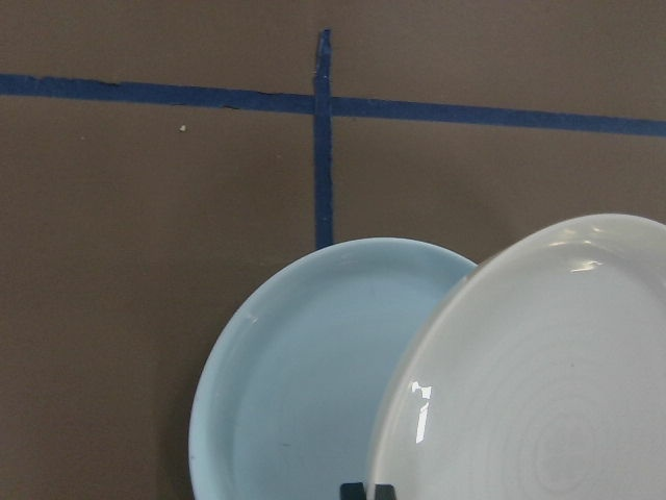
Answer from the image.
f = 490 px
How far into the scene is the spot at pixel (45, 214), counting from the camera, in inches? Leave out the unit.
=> 8.7
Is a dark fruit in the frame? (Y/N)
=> N.
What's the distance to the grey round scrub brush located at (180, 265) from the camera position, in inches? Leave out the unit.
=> Grey round scrub brush not visible.
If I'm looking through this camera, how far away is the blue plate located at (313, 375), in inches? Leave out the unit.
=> 9.4
